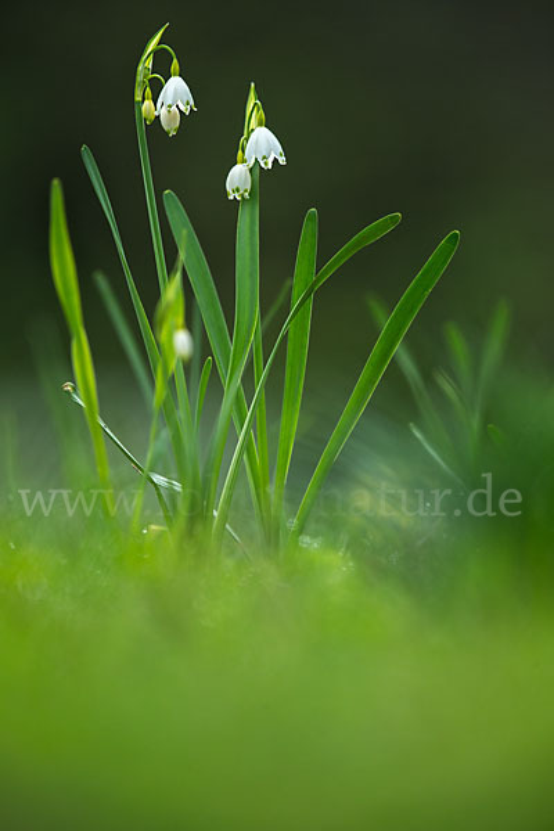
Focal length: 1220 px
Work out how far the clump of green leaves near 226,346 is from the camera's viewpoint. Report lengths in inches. about 35.0 in
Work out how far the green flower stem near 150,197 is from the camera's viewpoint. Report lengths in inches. about 33.5 in
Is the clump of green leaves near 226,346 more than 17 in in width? no
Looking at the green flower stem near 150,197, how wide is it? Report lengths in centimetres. about 0.5 cm
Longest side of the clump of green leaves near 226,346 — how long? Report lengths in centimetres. about 36.2 cm
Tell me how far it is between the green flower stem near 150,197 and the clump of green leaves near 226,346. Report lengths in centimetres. about 12.1 cm
